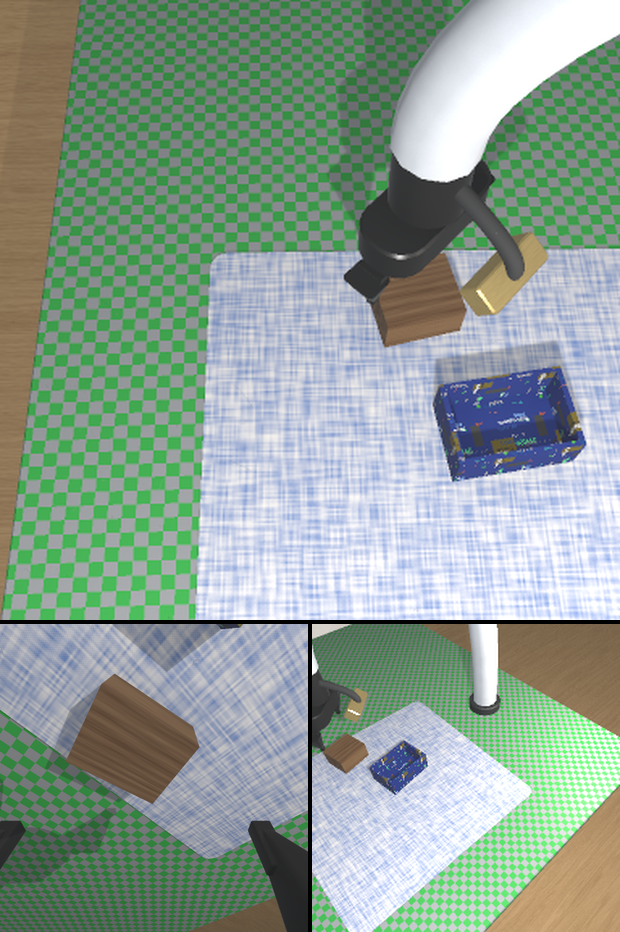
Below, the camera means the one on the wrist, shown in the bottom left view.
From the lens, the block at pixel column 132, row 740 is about 15 cm away.
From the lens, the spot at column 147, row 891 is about 34 cm away.
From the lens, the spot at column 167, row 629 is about 14 cm away.
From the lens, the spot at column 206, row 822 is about 24 cm away.
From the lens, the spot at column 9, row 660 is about 16 cm away.
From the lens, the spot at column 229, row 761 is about 20 cm away.
